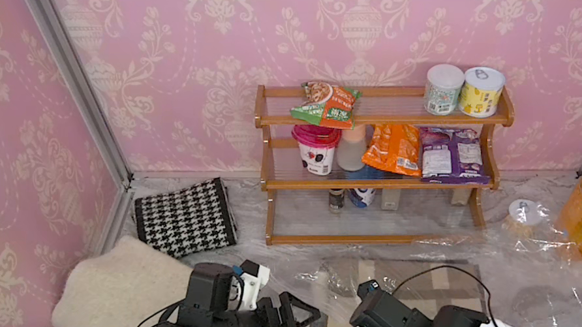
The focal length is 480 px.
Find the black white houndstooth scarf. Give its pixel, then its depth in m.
(194, 219), 1.086 m
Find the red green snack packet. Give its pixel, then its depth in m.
(326, 104), 0.885 m
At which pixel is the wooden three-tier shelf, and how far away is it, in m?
(316, 138), 0.952 m
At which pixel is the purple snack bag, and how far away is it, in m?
(451, 155), 1.015 m
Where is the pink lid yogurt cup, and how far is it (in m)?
(317, 145), 0.966 m
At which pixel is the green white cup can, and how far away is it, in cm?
(442, 98), 89.9 cm
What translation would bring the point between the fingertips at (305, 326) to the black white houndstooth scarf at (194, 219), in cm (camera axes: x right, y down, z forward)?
-26.4, -18.1, 26.8
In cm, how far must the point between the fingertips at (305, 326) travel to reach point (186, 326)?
22.8
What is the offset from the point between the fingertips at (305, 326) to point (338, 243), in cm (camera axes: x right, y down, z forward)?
6.1, -12.8, 28.7
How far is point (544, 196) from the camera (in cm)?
118.6
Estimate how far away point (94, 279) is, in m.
0.961
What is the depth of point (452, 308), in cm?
58.2
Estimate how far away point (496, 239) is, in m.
1.048
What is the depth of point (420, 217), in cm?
114.9
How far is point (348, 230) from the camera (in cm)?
113.9
